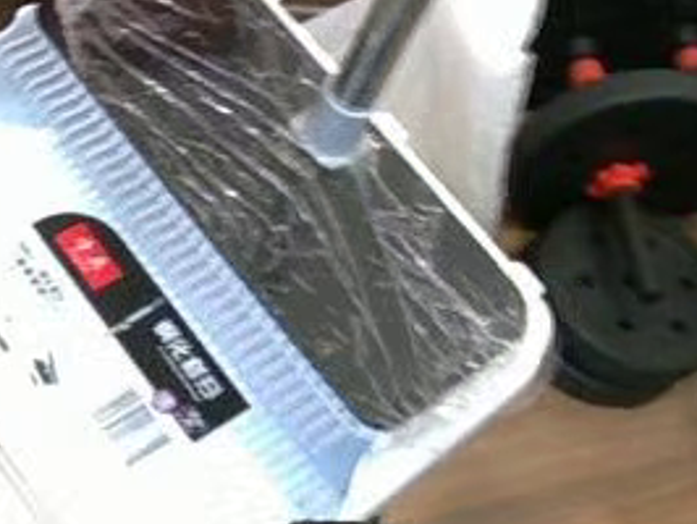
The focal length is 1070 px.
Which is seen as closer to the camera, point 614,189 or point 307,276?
point 307,276

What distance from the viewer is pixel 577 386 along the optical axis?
3.332 feet

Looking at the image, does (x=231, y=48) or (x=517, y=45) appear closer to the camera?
(x=231, y=48)

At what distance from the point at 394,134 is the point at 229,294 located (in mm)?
107

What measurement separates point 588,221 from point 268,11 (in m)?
0.612

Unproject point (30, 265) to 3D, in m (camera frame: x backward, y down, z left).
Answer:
(-0.478, 0.001, 0.145)

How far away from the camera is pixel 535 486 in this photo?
3.167 ft

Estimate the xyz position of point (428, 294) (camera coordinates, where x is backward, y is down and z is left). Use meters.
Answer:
(-0.452, 0.014, -0.032)

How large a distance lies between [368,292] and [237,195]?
6.9 cm

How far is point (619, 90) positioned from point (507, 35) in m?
0.125

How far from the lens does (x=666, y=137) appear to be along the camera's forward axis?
1.030m

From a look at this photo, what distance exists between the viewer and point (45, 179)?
49.2cm

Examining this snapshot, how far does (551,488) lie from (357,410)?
591 mm

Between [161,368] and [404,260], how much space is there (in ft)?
0.377

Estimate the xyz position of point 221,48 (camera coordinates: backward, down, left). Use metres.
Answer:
(-0.492, -0.095, 0.058)

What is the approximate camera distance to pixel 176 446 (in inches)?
17.77

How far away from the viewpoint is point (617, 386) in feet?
3.308

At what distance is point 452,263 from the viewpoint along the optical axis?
46.1 cm

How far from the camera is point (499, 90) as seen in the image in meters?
0.939

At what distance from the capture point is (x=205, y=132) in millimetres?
468
